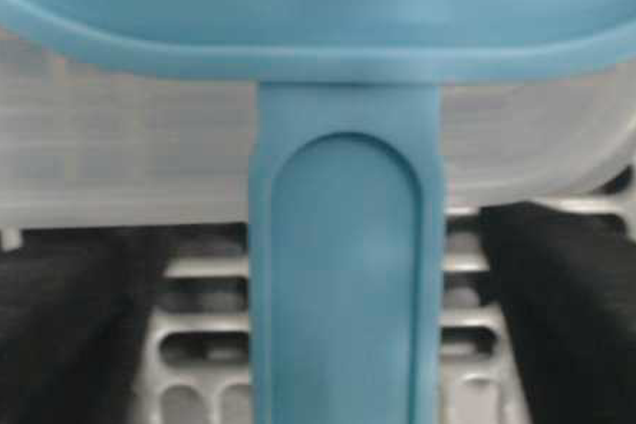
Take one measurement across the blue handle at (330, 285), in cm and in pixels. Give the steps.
True size ≈ 2.4 cm
Opposite edges: (250, 285), (440, 285)
Apparent size = 440 - 250 = 190 px
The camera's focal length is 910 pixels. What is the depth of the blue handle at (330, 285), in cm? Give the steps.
Distance from the camera = focal length · true size / apparent size = 910 · 2.4 / 190 = 11.5 cm
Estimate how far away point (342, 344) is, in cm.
11.7
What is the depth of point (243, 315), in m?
0.210
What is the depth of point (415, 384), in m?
0.119
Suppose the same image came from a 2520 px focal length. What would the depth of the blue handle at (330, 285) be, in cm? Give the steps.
Distance from the camera = focal length · true size / apparent size = 2520 · 2.4 / 190 = 31.8 cm
